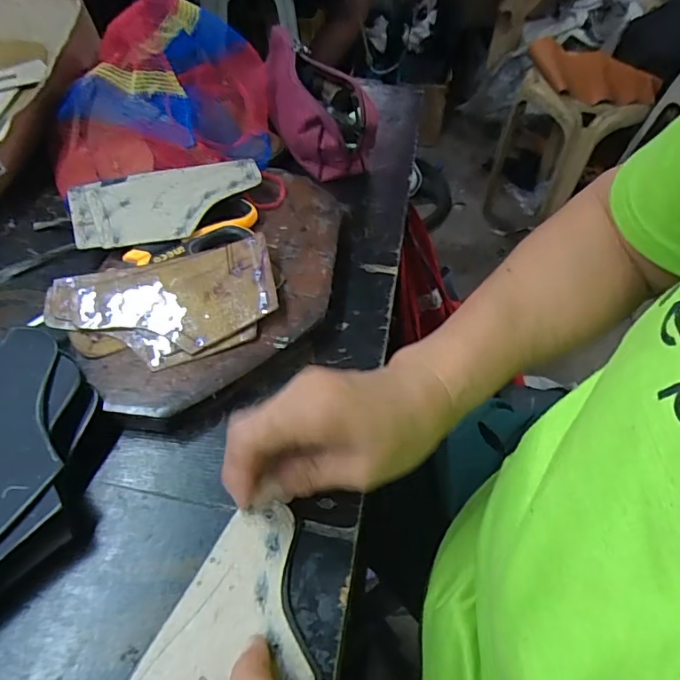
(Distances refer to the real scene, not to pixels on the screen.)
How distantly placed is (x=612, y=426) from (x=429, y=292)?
58.1 cm

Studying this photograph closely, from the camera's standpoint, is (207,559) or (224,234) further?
(224,234)

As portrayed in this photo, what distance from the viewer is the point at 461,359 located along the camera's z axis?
0.299 meters

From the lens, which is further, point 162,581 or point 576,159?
point 576,159

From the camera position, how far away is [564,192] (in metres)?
1.374

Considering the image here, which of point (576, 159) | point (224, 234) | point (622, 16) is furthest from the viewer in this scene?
point (622, 16)

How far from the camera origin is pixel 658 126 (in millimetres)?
1201

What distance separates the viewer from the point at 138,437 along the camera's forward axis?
0.327 metres

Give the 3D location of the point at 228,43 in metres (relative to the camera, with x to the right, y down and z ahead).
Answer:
(-0.104, -0.275, 0.480)

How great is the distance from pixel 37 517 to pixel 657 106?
1.392 meters

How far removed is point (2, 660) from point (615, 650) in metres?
0.273

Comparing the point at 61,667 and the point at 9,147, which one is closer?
the point at 61,667

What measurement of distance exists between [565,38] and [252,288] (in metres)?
1.632

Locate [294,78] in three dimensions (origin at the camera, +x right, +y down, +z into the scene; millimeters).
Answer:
(-42, -242, 478)

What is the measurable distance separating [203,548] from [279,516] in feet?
0.145

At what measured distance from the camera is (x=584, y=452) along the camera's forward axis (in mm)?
219

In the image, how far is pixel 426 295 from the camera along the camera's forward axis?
0.780 m

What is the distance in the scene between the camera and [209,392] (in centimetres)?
32.8

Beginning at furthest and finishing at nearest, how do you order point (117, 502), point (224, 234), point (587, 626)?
1. point (224, 234)
2. point (117, 502)
3. point (587, 626)

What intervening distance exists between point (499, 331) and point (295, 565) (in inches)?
6.95

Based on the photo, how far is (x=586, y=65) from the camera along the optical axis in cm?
134.8

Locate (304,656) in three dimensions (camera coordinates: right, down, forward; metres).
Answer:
(-0.017, 0.154, 0.252)

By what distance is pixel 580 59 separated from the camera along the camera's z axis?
136.1 centimetres
